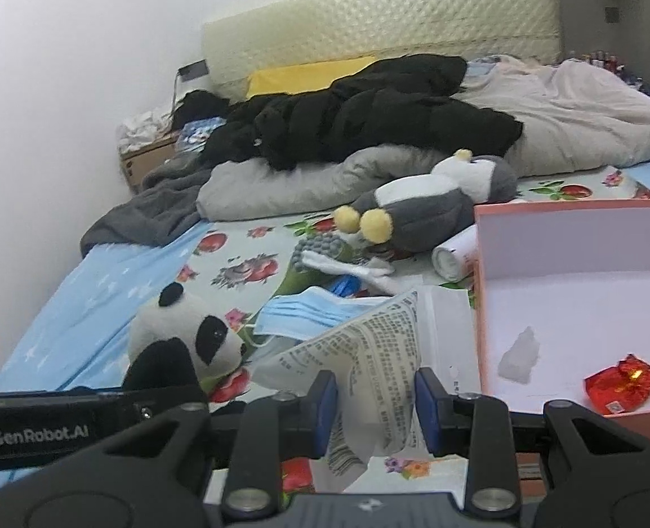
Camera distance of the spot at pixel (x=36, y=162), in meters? 1.351 m
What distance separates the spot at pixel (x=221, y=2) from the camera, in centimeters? 188.4 cm
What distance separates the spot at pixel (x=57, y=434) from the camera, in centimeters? 10.4 cm
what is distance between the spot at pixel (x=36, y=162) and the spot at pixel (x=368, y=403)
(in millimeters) 1750 mm
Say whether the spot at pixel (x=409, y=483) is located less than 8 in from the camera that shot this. No
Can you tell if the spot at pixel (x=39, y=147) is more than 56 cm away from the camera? Yes
